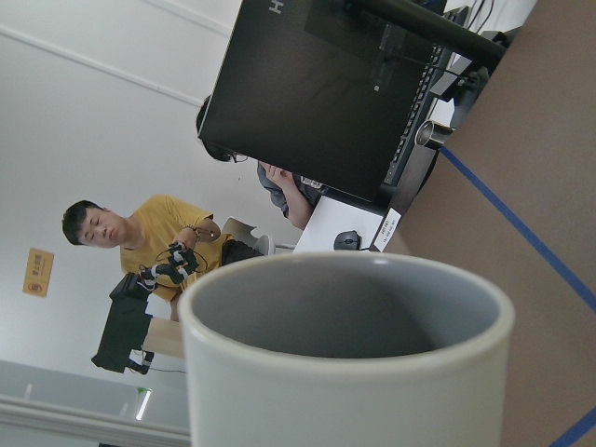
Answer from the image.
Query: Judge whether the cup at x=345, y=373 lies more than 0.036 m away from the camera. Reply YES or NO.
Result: YES
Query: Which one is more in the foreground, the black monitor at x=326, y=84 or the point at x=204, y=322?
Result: The point at x=204, y=322 is closer to the camera.
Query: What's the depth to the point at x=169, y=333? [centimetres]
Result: The camera is 164.8 cm from the point at x=169, y=333.
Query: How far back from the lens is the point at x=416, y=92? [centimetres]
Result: 73.5 cm or so.
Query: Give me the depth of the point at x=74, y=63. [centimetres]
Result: Depth: 229.6 cm.
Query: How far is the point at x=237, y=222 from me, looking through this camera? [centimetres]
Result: Somewhere near 216.4 cm.
